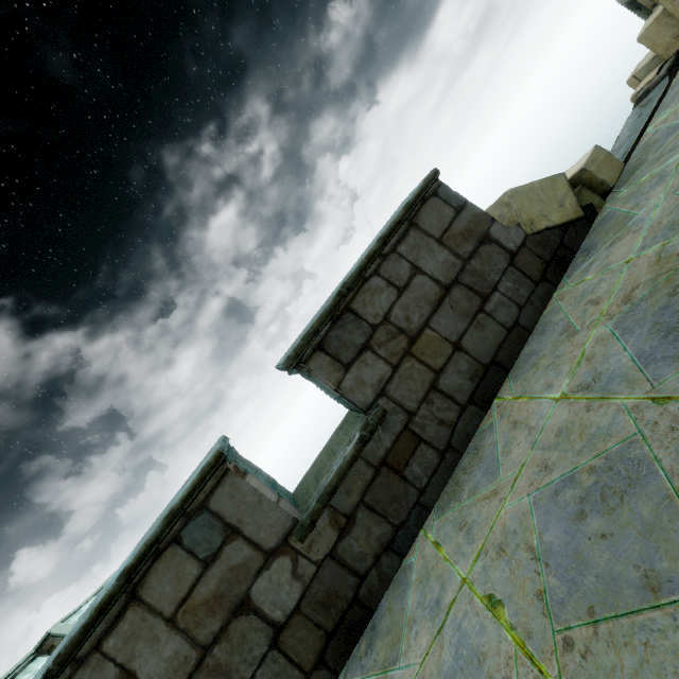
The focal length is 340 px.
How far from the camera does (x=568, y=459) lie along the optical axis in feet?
5.88

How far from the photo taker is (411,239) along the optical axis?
313 centimetres

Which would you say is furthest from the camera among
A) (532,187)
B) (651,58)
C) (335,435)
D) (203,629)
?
(651,58)

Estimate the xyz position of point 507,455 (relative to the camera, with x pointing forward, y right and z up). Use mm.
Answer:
(2262, 1120, -774)

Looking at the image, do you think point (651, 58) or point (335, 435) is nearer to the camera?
point (335, 435)

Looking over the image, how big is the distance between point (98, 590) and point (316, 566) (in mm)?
27255

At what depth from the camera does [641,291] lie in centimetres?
214

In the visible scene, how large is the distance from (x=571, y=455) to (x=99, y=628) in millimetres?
3117

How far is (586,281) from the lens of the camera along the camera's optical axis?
282cm

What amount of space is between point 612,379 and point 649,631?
1196mm

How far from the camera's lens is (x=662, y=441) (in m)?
1.42

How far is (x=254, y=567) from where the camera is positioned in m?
2.42

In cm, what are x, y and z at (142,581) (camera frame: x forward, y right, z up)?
(233, -135, -167)

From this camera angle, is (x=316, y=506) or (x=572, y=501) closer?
(x=572, y=501)

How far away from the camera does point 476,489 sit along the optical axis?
2.32m

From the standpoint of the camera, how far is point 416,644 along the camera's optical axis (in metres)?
1.90

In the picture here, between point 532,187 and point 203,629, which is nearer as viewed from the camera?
point 203,629

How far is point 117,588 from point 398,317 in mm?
2805

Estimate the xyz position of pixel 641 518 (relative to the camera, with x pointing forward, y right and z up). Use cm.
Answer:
(130, 116, -68)

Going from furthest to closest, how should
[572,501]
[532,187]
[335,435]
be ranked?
[532,187], [335,435], [572,501]

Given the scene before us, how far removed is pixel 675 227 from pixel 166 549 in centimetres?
409

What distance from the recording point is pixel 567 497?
165cm

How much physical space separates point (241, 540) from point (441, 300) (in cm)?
250
